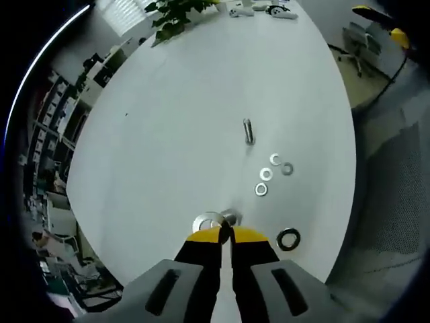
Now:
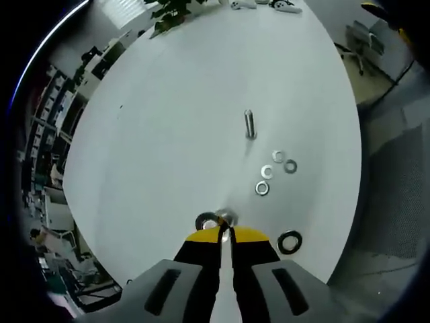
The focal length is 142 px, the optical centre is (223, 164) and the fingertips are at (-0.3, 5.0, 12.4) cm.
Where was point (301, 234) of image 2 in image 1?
[299, 231]
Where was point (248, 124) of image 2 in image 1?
[247, 131]
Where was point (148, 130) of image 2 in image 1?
[152, 136]
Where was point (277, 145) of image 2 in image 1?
[274, 149]
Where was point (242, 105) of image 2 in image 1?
[241, 112]
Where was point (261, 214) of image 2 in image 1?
[261, 214]
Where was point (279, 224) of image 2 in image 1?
[277, 222]
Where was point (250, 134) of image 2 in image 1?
[250, 140]
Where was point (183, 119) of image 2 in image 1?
[185, 126]
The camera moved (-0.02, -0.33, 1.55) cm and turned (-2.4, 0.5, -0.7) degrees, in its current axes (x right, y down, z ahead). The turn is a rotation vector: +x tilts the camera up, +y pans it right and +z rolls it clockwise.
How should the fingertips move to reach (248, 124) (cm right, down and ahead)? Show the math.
In image 1: (247, 131)
Lens distortion: small
Without the rotation = (247, 131) rotated by (2.4, -0.5, 0.7) degrees = (246, 125)
Disparity in x = 246 - 248 = -2 px, too small to triangulate
Estimated depth ≈ 17.3 cm
Right of the camera = (x - centre x) * depth / focal length = (248 - 223) * 17.3 / 142 = 3.0 cm
Down from the camera = (y - centre y) * depth / focal length = (124 - 164) * 17.3 / 142 = -4.9 cm
From the fingertips = (right, down, depth) - fingertips = (3.0, -4.9, 17.3) - (-0.3, 5.0, 12.4) = (3.3, -9.9, 4.9) cm
Would closing now pinch that exact spot? no
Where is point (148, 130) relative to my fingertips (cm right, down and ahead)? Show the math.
In image 1: (152, 136)
Lens distortion: too large to triangulate
Estimated depth ≈ 26.6 cm
Right of the camera ≈ -16.1 cm
Down from the camera ≈ -7.2 cm
From the fingertips = (right, down, depth) - fingertips = (-16.1, -7.2, 26.6) - (-0.3, 5.0, 12.4) = (-15.8, -12.2, 14.2) cm
Would closing now pinch that exact spot? no
